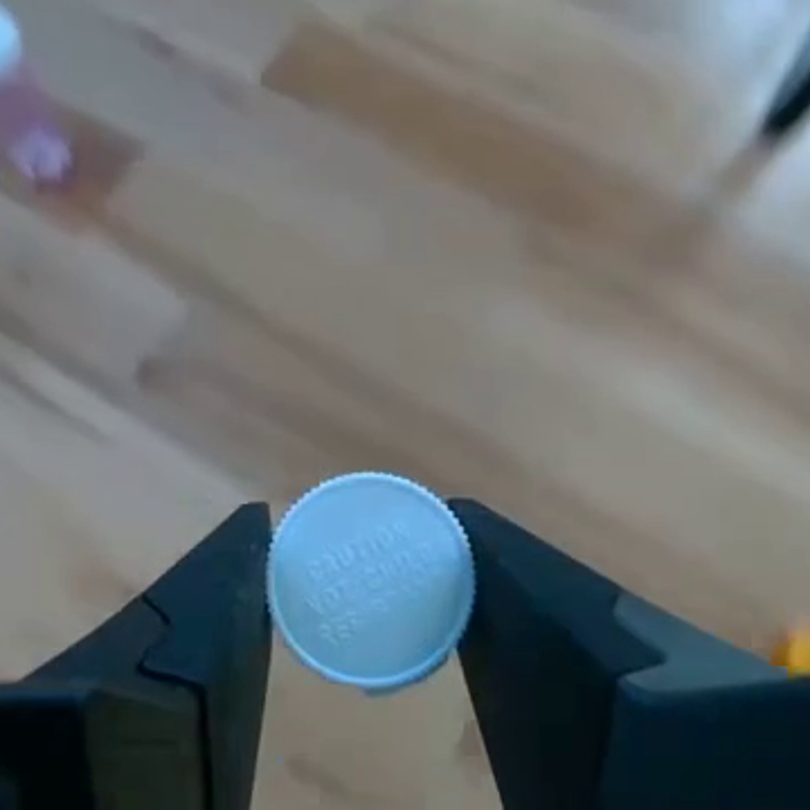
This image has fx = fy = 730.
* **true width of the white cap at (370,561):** 1.0 inches
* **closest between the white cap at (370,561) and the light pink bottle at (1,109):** the white cap
